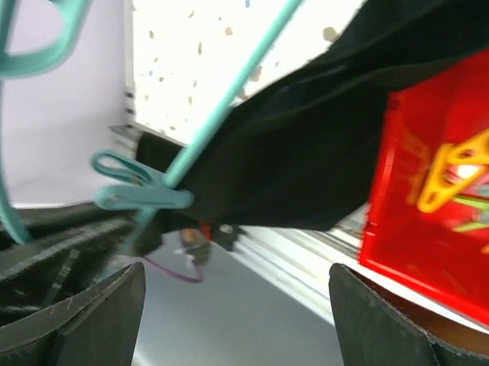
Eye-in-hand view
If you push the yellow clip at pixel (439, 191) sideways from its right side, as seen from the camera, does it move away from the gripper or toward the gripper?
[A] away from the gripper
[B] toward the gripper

[B] toward the gripper

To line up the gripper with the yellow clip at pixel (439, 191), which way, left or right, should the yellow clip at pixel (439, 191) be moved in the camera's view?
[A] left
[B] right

[A] left

